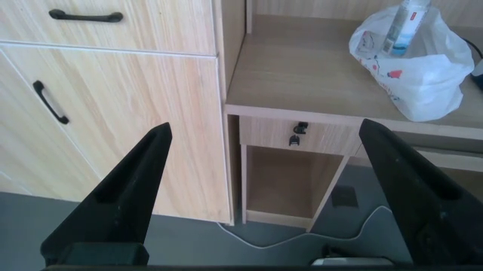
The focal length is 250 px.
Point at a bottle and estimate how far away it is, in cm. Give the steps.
Position in the image: (415, 12)
Endpoints: (394, 19), (416, 31)
Apparent size = sqrt((416 - 394)^2 + (31 - 19)^2) = 25 px
Actual size: about 5.1 cm
Distance from the camera = focal length * actual size / apparent size = 250 * 5.1 / 25 = 51.0 cm
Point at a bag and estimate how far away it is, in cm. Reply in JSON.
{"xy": [419, 77], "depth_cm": 44.6}
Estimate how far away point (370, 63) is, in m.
0.51
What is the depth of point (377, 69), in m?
0.50
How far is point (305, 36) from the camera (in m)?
0.69
